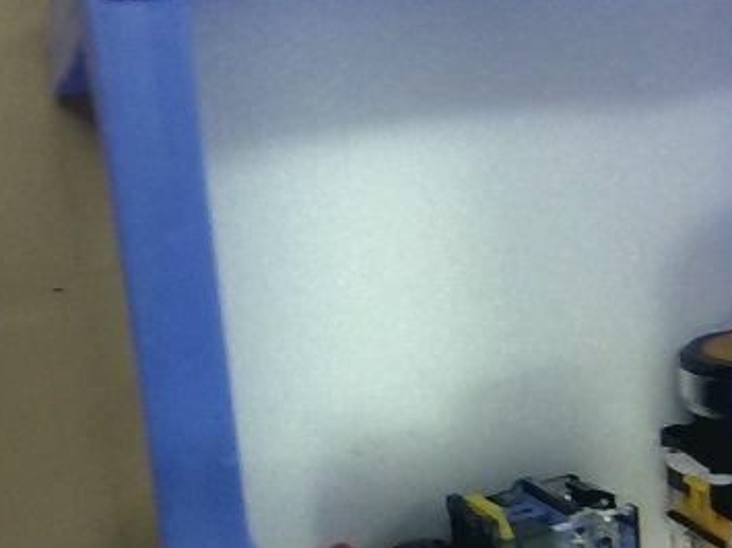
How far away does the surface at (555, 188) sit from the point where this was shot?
about 10.5 in
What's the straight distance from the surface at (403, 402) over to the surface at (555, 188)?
about 2.9 in
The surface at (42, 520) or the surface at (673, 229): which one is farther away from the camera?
the surface at (673, 229)
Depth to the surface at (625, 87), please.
about 10.7 in
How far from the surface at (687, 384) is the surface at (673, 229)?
about 1.8 in
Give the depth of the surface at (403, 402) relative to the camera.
about 10.1 in
